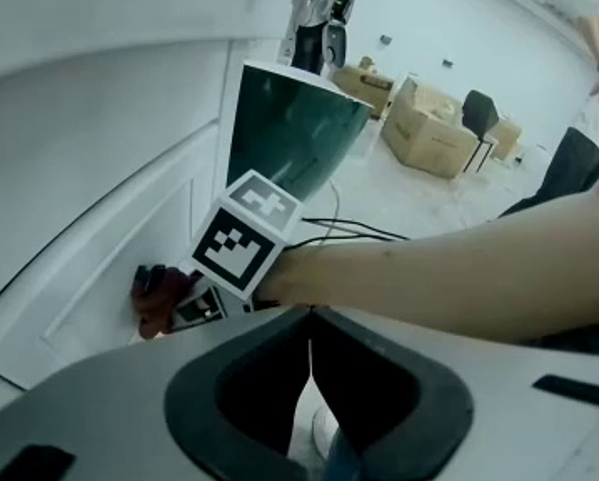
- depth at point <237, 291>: 0.2 m
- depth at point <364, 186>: 1.6 m
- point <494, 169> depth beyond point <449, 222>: 1.2 m
